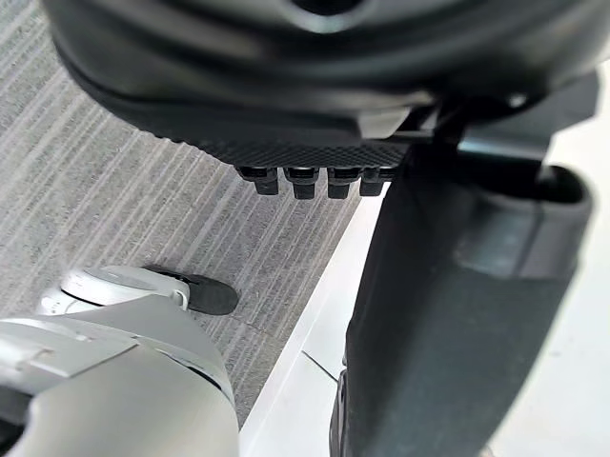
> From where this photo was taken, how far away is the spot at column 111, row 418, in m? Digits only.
0.09
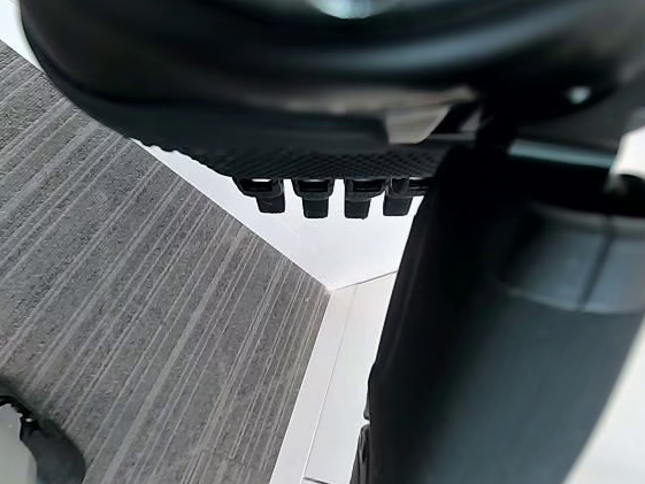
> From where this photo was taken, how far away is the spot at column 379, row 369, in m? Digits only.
0.07
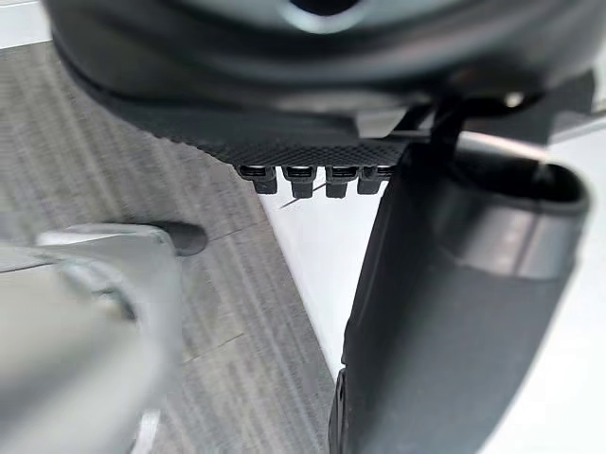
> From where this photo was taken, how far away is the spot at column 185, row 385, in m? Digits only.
0.60
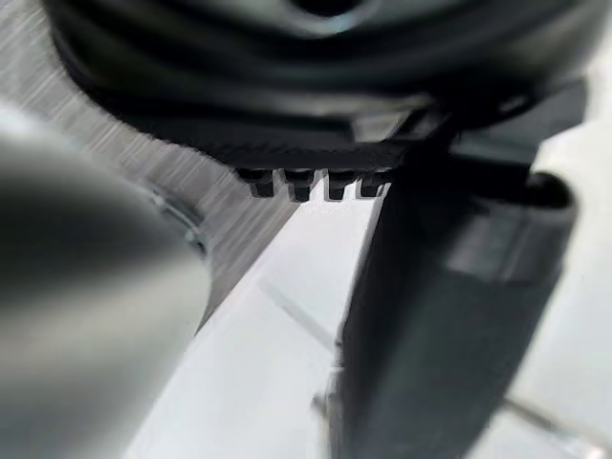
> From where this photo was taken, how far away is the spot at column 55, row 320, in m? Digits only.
0.15
